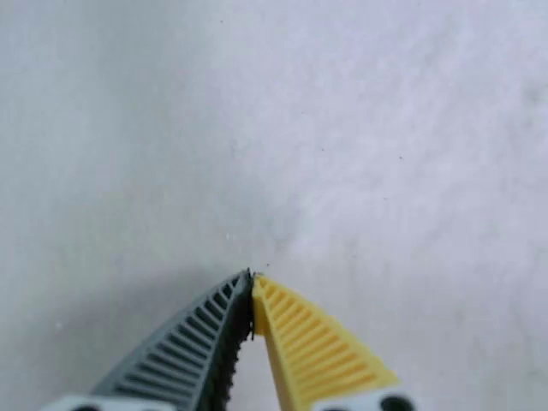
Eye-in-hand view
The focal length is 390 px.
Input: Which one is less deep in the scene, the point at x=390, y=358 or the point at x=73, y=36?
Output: point at x=390, y=358
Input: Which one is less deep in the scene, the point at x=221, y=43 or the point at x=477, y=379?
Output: point at x=477, y=379
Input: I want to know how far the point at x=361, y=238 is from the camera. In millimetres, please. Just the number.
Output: 147
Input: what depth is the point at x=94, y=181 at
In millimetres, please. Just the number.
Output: 152
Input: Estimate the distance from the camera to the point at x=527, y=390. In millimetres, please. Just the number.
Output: 135
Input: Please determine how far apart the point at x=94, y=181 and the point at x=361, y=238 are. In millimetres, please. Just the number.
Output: 106
